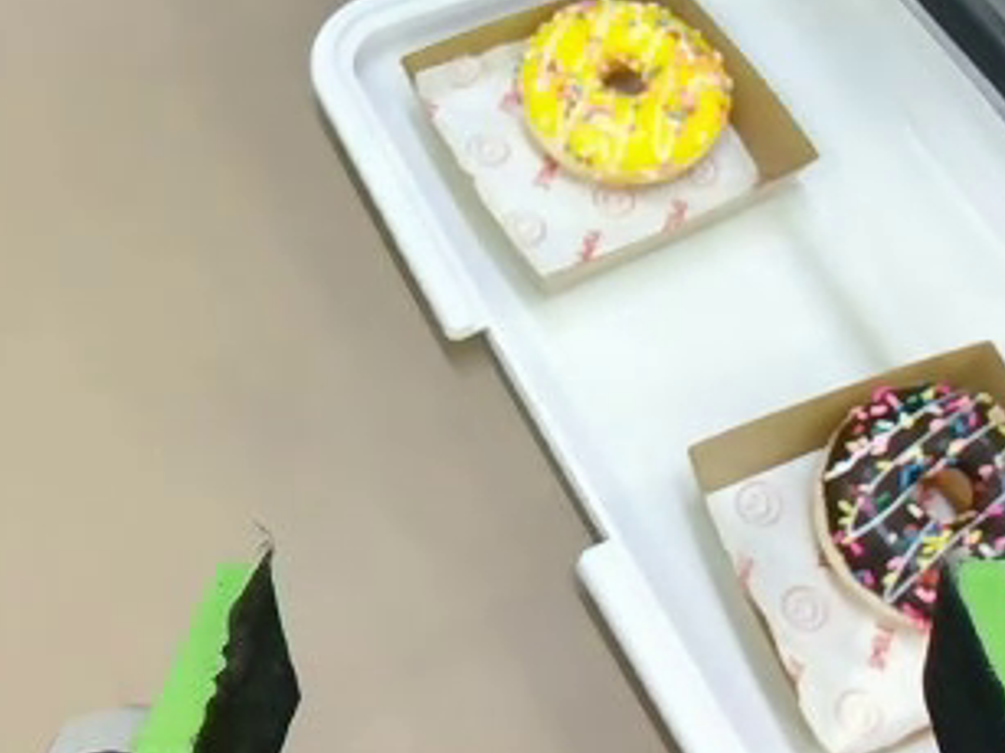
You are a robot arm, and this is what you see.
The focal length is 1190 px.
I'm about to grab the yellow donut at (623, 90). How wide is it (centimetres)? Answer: Approx. 9.6 centimetres
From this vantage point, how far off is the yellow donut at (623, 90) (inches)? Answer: Approx. 20.4 inches
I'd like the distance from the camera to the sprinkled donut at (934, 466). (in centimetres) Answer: Approx. 42.6 centimetres
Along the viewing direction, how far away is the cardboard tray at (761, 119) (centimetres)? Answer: Approx. 52.7 centimetres
